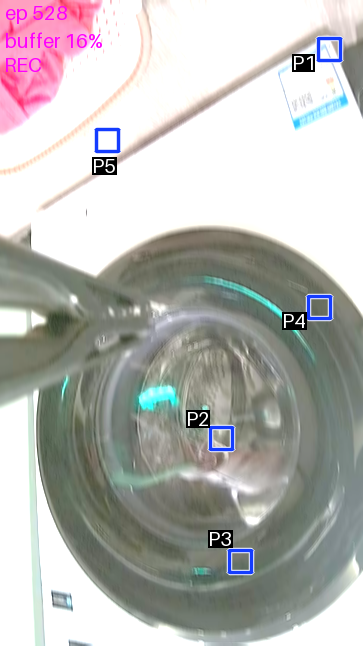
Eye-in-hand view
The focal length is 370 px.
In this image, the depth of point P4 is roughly 15.3 inches.
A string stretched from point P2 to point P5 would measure 20.5 inches.
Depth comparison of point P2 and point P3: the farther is point P2.
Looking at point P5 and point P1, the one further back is point P5.
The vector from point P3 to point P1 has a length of 25.2 inches.
